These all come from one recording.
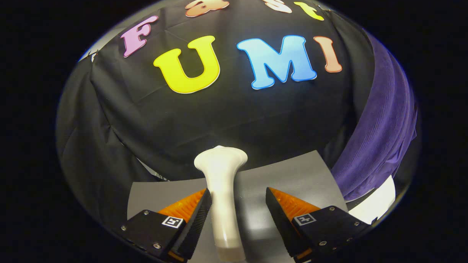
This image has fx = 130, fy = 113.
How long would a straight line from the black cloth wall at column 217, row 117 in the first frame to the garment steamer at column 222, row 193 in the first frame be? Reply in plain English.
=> Taking depth into account, the black cloth wall at column 217, row 117 in the first frame and the garment steamer at column 222, row 193 in the first frame are 0.503m apart.
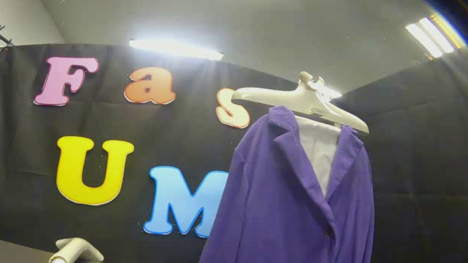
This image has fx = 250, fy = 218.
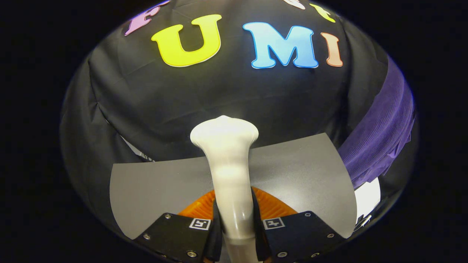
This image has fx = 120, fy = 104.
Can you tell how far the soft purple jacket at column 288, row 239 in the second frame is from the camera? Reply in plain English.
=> By my estimate, the soft purple jacket at column 288, row 239 in the second frame is 0.429m from the camera.
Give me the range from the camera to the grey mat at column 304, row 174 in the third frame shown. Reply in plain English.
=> The grey mat at column 304, row 174 in the third frame shown sits 0.175m from the camera.
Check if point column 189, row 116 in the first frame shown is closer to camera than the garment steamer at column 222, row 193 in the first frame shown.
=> no
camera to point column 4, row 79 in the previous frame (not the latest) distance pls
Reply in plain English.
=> The z-distance from the camera to point column 4, row 79 in the previous frame (not the latest) is 0.771m.
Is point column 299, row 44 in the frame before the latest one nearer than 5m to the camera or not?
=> yes
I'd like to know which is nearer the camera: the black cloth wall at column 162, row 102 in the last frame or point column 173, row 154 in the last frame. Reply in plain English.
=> Of the black cloth wall at column 162, row 102 in the last frame and point column 173, row 154 in the last frame, the lower depth value goes to the black cloth wall at column 162, row 102 in the last frame.
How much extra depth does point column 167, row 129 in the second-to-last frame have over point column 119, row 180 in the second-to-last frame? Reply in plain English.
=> Point column 167, row 129 in the second-to-last frame sits deeper in the scene than point column 119, row 180 in the second-to-last frame, by 0.168m.
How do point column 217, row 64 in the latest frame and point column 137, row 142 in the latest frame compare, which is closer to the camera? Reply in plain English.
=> Between point column 217, row 64 in the latest frame and point column 137, row 142 in the latest frame, the one that comes first in depth is point column 217, row 64 in the latest frame.
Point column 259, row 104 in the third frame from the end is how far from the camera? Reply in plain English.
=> Point column 259, row 104 in the third frame from the end sits 0.604m from the camera.
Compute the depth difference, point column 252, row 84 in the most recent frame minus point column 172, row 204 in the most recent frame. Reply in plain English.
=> Behind point column 172, row 204 in the most recent frame, at a greater camera distance, sits point column 252, row 84 in the most recent frame, by 0.385m.
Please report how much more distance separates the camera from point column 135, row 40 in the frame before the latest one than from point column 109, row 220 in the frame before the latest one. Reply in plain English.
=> Point column 135, row 40 in the frame before the latest one sits deeper in the scene than point column 109, row 220 in the frame before the latest one, by 1.837m.
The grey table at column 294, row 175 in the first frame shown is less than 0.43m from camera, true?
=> yes
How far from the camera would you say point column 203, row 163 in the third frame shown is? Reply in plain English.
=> The camera is separated from point column 203, row 163 in the third frame shown by 0.213m.
